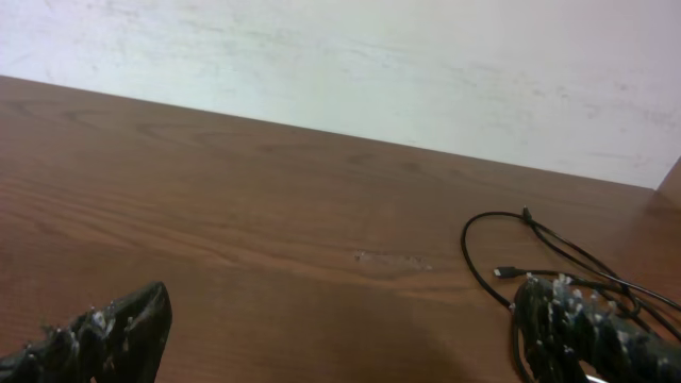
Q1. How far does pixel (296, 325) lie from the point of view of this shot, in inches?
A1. 10.8 inches.

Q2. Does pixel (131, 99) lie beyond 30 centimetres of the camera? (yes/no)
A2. Yes.

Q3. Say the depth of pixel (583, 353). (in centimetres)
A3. 6.6 centimetres.

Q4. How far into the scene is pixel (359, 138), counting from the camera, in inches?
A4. 23.8 inches.

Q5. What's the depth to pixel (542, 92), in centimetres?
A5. 54.8 centimetres.

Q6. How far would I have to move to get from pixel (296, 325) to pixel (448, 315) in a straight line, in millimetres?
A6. 136 millimetres.

